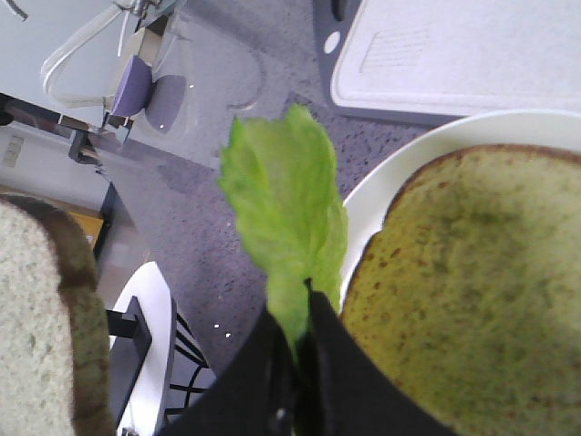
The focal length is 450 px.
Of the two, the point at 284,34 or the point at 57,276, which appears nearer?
the point at 57,276

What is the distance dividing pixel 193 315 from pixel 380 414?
350mm

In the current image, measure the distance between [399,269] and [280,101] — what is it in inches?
9.07

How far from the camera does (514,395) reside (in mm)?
130

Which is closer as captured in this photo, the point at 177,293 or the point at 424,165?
the point at 424,165

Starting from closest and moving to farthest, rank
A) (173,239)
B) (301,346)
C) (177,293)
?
(301,346), (177,293), (173,239)

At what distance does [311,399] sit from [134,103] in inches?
36.08

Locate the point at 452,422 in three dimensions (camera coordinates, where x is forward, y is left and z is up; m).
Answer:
(0.143, -0.050, -0.064)

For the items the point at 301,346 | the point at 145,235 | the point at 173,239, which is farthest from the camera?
the point at 145,235

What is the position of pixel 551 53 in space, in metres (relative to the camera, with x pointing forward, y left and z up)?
(0.169, -0.098, 0.062)

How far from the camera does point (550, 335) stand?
0.418 feet

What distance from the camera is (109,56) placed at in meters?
1.36

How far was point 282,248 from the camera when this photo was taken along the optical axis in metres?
0.10

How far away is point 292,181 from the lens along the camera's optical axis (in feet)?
0.36

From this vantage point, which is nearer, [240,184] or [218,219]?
[240,184]

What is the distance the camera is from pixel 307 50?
0.36 meters

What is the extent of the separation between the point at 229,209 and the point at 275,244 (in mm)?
301

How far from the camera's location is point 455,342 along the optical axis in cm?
15.2

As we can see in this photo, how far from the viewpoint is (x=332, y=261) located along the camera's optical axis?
12.9 cm

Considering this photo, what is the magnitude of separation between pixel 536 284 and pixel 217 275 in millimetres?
279

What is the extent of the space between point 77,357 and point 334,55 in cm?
23.7

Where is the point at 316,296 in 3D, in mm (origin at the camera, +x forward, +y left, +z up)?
(111, -6, -19)

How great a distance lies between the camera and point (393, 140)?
239 millimetres
